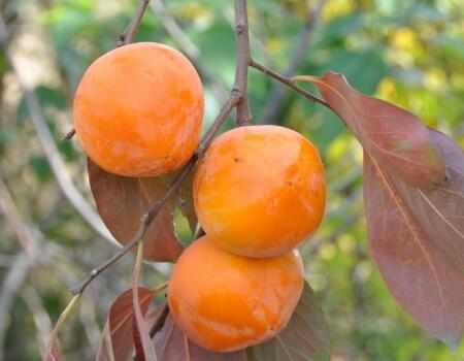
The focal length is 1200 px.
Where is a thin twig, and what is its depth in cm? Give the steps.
Position in the image: (165, 198)
Edges: (76, 293), (237, 97)
Size in the image = √((237 - 76)² + (293 - 97)²) = 254 px
Real size ≈ 11.9 cm
Depth = focal length · real size / size in the image = 1200 · 11.9 / 254 = 56.2 cm
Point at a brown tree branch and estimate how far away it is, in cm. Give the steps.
Position in the image: (288, 83)
Edges: (250, 61), (332, 109)
Size in the image = √((332 - 250)² + (109 - 61)²) = 95 px
Real size ≈ 4.7 cm
Depth = focal length · real size / size in the image = 1200 · 4.7 / 95 = 59.4 cm
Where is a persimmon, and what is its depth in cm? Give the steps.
Position in the image: (232, 295)
Edges: (168, 298), (301, 291)
Size in the image = √((301 - 168)² + (298 - 291)²) = 133 px
Real size ≈ 6.3 cm
Depth = focal length · real size / size in the image = 1200 · 6.3 / 133 = 56.8 cm
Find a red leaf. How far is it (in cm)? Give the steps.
Position in the image: (384, 131)
Edges: (296, 76), (441, 179)
Size in the image = √((441 - 296)² + (179 - 76)²) = 178 px
Real size ≈ 8.4 cm
Depth = focal length · real size / size in the image = 1200 · 8.4 / 178 = 56.6 cm
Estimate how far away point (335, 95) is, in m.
0.59
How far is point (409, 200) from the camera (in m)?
0.58
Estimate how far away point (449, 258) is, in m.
0.57
